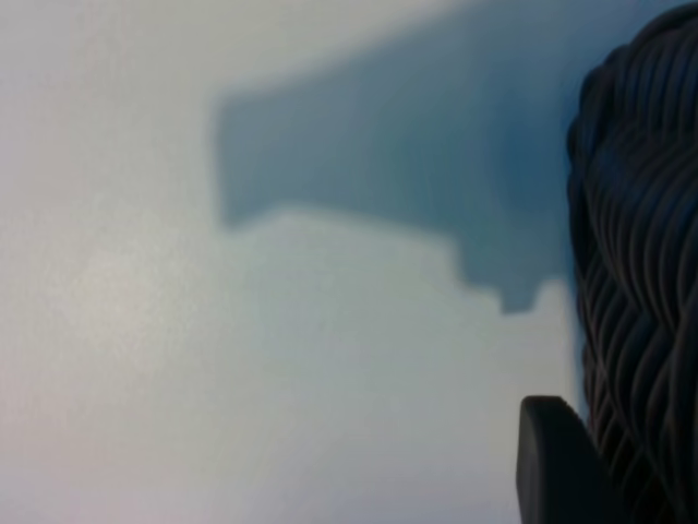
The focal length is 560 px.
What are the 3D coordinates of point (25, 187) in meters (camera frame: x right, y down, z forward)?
(-0.079, -0.014, 0.136)

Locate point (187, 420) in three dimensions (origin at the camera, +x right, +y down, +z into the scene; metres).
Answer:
(-0.048, 0.049, 0.161)

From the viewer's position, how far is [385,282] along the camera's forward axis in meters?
0.150

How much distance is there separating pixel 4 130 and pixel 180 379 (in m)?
0.076

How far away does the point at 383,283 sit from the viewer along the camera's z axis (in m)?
0.150

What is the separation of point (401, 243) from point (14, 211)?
0.096 meters

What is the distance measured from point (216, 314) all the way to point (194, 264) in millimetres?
15

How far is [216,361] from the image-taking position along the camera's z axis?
15.5cm

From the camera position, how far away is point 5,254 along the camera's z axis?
0.465 feet

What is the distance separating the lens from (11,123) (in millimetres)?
131

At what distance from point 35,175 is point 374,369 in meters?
0.099

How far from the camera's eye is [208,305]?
0.490 feet

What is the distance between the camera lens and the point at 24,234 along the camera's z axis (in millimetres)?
140

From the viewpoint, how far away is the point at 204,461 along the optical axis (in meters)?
0.165

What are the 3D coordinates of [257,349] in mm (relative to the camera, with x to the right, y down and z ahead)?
(-27, 28, 154)

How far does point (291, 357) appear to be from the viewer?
0.510ft
